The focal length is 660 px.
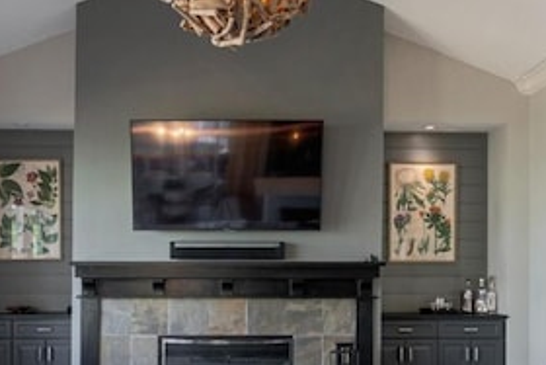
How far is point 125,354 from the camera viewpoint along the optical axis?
4.89 meters

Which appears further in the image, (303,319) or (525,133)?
(525,133)

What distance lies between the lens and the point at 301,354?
5.02 metres

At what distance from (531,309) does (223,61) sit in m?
3.33

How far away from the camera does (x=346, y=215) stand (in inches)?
208

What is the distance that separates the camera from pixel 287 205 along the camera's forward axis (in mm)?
5105

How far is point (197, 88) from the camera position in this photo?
529 cm

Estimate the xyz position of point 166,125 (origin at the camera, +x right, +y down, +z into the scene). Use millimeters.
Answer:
(-814, -419, 5014)

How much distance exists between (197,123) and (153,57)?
0.71 m

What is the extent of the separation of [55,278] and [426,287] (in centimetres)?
340

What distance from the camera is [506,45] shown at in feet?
17.7

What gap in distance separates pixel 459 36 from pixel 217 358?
3165mm

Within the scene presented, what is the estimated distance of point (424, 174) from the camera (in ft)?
20.3

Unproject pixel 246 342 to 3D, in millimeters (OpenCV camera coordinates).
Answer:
(-207, 1236, 4978)

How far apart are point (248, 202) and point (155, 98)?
111 centimetres

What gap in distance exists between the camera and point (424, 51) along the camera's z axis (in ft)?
19.5

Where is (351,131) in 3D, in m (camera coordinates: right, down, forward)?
(0.61, -0.38, 5.37)

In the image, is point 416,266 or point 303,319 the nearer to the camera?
point 303,319

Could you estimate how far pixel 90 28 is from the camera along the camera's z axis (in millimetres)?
5270

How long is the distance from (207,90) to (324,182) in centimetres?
117
